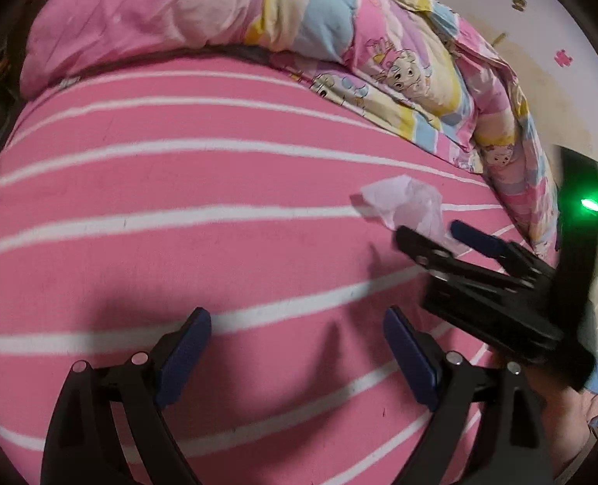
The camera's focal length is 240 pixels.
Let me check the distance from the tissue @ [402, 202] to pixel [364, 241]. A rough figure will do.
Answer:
Close to 48 millimetres.
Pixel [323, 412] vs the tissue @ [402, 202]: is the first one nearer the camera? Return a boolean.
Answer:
true
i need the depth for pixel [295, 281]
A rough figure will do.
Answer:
I'd estimate 149 millimetres.
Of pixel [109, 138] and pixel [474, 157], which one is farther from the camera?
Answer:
That would be pixel [474, 157].
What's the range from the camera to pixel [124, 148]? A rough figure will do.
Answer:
131 millimetres, roughly.
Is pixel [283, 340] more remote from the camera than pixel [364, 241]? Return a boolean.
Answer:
false
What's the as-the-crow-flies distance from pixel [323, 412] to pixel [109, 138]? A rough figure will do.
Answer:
Looks like 248 millimetres.
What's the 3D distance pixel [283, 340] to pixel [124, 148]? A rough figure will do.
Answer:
Close to 175 millimetres.
